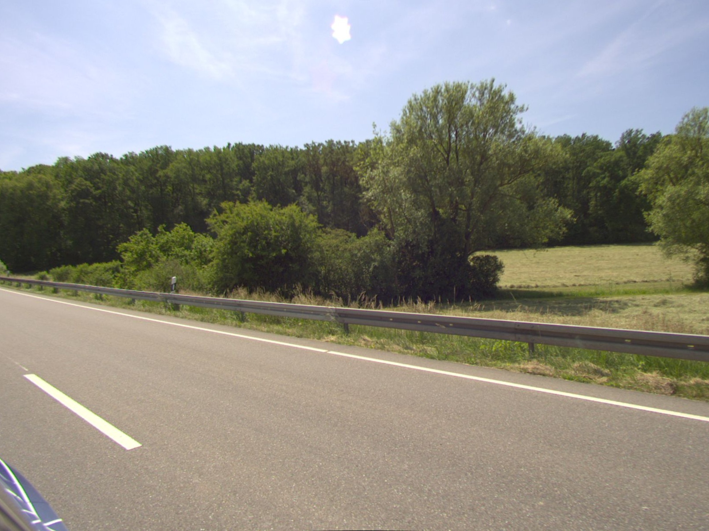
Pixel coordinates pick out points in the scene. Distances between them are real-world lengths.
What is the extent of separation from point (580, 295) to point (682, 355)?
87.4 feet

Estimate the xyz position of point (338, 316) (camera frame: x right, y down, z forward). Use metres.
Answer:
(-0.34, 1.05, 9.41)

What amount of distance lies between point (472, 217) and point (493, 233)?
1.97 meters

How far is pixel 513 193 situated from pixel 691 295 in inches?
476

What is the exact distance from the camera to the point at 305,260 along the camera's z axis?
95.3 ft

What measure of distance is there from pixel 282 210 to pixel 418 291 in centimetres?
1015

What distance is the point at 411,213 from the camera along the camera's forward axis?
93.2ft

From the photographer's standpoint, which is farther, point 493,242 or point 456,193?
point 493,242

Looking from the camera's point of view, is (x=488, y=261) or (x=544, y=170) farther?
(x=488, y=261)

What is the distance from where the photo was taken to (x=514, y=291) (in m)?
30.8

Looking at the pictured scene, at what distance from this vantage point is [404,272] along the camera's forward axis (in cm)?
3175

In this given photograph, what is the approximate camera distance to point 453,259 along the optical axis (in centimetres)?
2879

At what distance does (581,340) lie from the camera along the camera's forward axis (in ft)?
19.6

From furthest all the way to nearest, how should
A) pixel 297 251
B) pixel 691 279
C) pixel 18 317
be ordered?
pixel 691 279 → pixel 297 251 → pixel 18 317

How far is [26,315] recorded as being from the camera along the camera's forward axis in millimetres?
15458

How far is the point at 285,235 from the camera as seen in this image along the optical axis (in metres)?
26.0

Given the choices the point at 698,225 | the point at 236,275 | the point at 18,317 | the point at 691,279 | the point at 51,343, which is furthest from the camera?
the point at 691,279

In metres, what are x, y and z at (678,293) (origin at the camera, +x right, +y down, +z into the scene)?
(20.59, 1.73, 27.46)

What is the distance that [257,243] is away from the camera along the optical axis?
86.2ft

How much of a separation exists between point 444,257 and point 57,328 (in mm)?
21200

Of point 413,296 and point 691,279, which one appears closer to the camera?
point 413,296

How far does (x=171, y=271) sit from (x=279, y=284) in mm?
6287

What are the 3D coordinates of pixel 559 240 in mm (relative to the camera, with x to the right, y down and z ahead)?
(13725, -1607, 29087)
